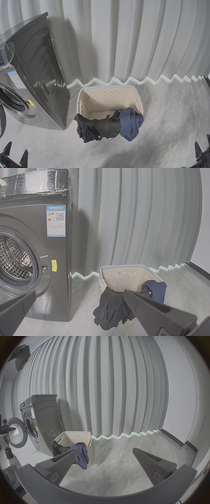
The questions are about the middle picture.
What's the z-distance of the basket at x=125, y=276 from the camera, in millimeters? Approx. 747 mm
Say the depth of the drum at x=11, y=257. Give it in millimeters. Approx. 376 mm
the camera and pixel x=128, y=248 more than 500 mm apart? Yes
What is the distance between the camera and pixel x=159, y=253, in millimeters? Approx. 1295 mm
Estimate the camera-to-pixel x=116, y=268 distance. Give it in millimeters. Approx. 696 mm
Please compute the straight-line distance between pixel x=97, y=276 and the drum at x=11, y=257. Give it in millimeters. Approx. 910 mm
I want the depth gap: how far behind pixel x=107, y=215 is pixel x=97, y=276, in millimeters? Approx. 240 mm
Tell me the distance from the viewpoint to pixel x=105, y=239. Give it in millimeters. Approx. 972 mm
